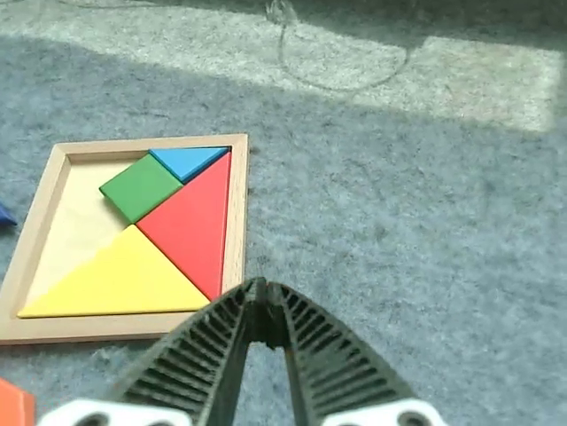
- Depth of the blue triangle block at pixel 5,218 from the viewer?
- 8.6 inches
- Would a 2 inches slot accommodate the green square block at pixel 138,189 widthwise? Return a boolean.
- true
